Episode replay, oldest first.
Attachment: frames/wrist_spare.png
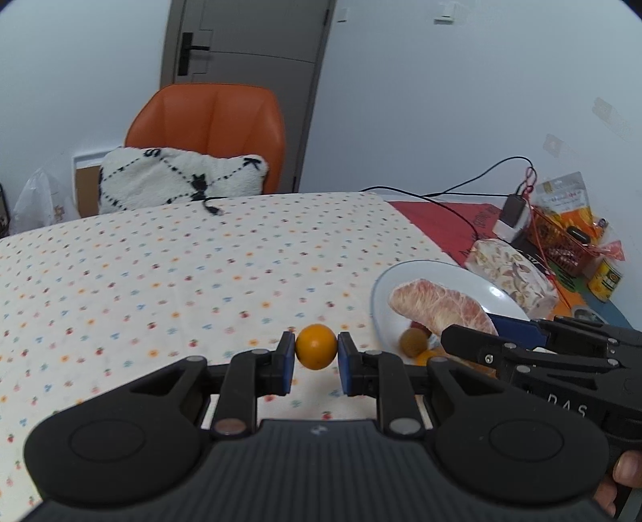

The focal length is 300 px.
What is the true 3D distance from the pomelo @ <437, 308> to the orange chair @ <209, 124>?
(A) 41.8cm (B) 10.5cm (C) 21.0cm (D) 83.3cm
(D) 83.3cm
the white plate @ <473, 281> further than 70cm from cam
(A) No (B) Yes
(A) No
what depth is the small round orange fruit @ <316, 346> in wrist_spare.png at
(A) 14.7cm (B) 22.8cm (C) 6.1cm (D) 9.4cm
(A) 14.7cm
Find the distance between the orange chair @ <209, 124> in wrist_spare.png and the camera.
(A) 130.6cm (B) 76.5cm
(B) 76.5cm
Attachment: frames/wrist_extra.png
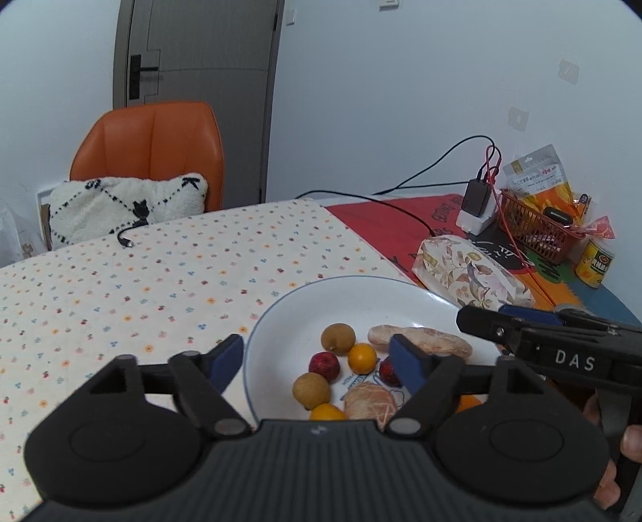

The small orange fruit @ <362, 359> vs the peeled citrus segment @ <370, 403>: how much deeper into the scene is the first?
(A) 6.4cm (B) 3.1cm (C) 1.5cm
(B) 3.1cm
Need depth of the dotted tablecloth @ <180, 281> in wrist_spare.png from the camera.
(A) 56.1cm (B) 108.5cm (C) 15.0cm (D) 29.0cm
(D) 29.0cm
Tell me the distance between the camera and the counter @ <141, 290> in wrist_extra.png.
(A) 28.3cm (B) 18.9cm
(A) 28.3cm
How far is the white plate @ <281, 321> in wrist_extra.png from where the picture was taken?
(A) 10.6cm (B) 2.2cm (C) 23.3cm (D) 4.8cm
(C) 23.3cm
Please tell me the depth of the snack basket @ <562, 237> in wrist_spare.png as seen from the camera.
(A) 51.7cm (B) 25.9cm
(A) 51.7cm
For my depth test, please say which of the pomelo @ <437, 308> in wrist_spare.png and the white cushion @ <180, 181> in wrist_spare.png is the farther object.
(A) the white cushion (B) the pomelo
(A) the white cushion
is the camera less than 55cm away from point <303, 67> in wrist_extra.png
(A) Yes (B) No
(B) No
